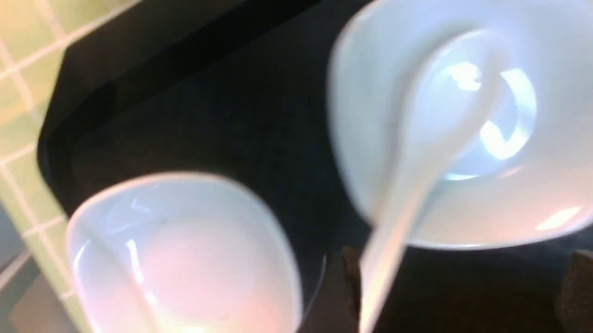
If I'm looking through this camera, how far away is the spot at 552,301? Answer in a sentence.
The spot at 552,301 sits about 0.237 m away.
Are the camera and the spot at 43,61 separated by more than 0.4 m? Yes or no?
no
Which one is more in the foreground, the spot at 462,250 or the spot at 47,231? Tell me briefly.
the spot at 462,250
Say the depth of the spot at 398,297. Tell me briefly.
Looks like 0.250 m.
